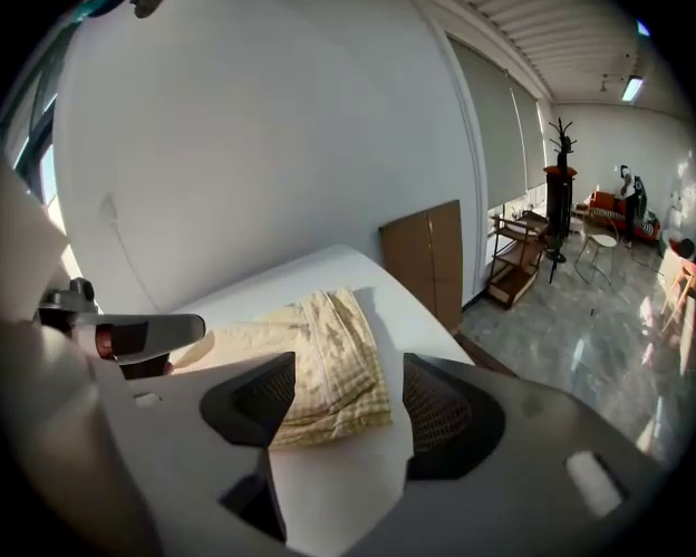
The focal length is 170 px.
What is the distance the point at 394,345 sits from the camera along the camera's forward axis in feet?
0.552

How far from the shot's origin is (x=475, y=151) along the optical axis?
0.745 meters

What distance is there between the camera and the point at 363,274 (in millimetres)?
317

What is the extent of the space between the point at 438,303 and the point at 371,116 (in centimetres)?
108.4

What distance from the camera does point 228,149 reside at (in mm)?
412

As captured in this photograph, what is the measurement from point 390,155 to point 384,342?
0.762 metres

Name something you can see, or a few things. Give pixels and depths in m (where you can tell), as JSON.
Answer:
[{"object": "counter", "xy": [400, 315], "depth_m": 0.200}, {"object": "pants", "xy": [318, 357]}]

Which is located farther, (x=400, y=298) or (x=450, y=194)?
(x=450, y=194)

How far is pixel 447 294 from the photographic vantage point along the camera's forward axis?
1.027 meters

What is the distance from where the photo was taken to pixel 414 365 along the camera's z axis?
0.077 m

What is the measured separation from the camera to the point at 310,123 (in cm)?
47.0

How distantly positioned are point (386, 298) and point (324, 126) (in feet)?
2.167

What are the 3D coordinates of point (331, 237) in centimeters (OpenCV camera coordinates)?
(-6.6, -16.7, 66.4)

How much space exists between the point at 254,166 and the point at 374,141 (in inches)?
18.88

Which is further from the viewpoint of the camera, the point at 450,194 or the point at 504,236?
the point at 504,236

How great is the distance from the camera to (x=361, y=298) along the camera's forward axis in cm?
25.2

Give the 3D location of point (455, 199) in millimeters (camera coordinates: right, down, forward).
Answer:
(638, -465, 834)

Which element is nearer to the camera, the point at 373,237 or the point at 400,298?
the point at 400,298
